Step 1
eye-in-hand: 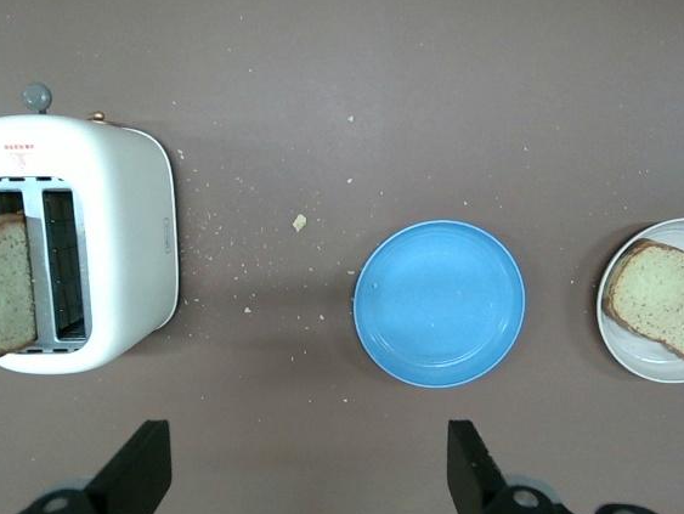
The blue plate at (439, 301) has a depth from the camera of five hundred sixty-one millimetres.
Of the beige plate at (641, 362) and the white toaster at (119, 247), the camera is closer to the white toaster.
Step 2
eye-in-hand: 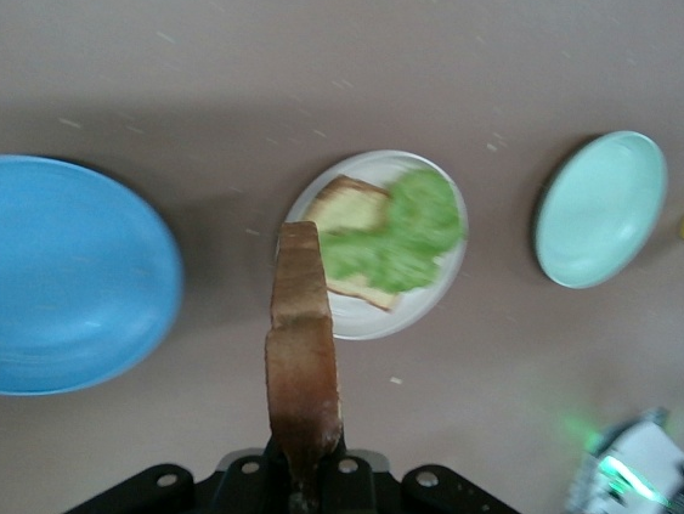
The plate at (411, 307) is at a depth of five hundred twenty-four millimetres.
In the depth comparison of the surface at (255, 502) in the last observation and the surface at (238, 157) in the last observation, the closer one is the surface at (255, 502) in the last observation.
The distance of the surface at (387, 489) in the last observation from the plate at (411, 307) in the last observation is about four hundred fourteen millimetres.
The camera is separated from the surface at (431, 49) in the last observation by four hundred twenty-nine millimetres.
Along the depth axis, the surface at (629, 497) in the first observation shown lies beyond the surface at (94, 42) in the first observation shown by ninety-eight millimetres.
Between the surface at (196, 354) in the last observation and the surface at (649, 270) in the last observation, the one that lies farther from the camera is the surface at (649, 270) in the last observation.
